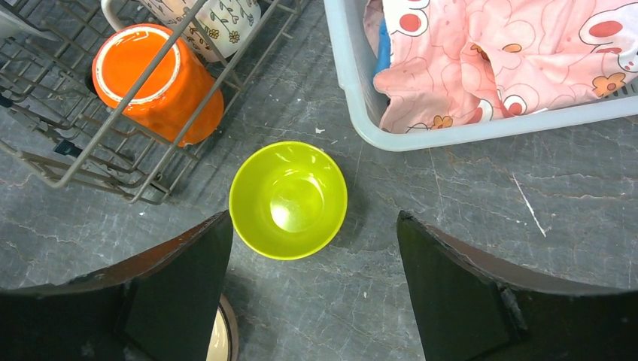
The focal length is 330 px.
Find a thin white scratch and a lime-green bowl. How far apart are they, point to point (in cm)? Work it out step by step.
Thin white scratch: pixel (530, 208), depth ~ 32.6 cm
Lime-green bowl: pixel (289, 192), depth ~ 35.1 cm
Offset across the image ~ 24.6 cm
Depth offset = 35.1 - 32.6 = 2.5 cm
Straight-line distance = sqrt(offset across the image**2 + depth offset**2) = sqrt(24.6**2 + 2.5**2) = 24.7 cm
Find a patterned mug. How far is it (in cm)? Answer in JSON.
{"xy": [226, 18], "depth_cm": 31.1}
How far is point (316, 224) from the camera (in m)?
0.337
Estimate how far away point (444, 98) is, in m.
0.330
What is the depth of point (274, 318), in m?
0.333
